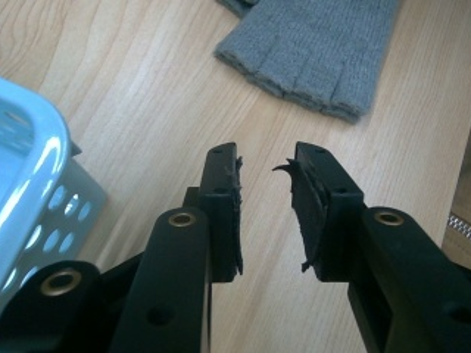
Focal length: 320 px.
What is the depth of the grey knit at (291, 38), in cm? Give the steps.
Physical span ≈ 9.3 cm
Endpoints: (241, 25), (380, 62)
Apparent span = √((380 − 241)² + (62 − 25)²) = 144 px
Distance = focal length × physical span / apparent span = 320 × 9.3 / 144 = 20.7 cm
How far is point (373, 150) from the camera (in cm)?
19.0
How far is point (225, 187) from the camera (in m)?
0.085
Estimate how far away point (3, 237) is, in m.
0.078
